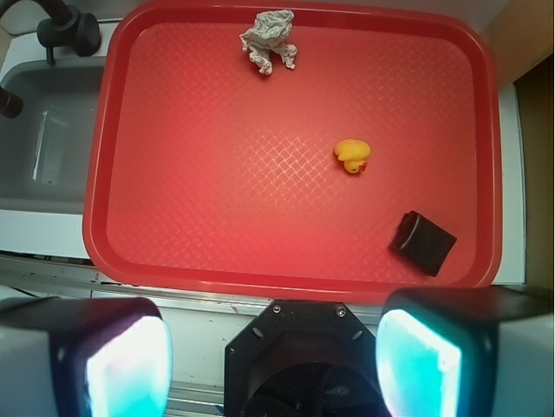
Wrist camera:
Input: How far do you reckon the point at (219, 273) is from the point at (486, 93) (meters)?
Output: 0.331 meters
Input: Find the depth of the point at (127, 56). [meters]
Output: 0.304 meters
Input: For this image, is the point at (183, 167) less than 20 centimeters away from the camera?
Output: no
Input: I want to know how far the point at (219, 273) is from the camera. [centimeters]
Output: 28.0 centimeters
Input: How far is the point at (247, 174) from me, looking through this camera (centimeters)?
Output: 28.9 centimeters
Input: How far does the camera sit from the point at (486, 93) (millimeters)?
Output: 277 millimeters
